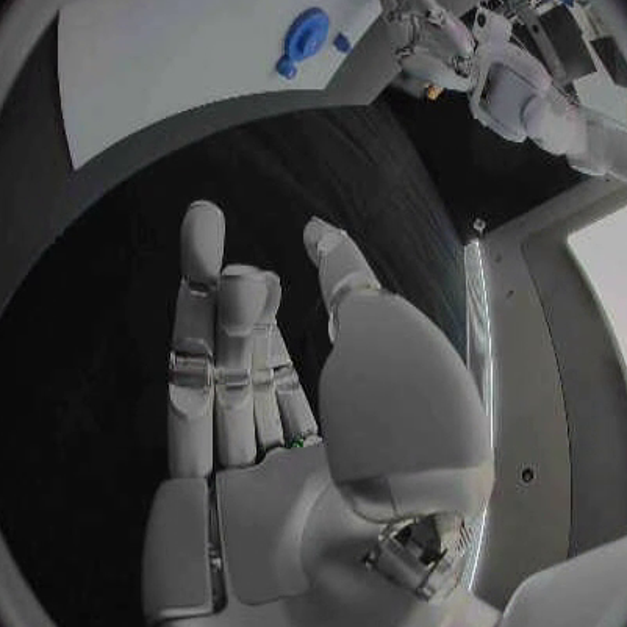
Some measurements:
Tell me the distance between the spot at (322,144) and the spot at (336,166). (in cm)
about 12.2 cm
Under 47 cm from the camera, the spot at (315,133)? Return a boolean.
false
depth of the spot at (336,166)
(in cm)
about 102.0 cm
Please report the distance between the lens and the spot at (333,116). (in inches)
about 44.1 in
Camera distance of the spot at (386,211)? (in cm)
about 124.2 cm
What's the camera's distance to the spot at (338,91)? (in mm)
about 381 mm
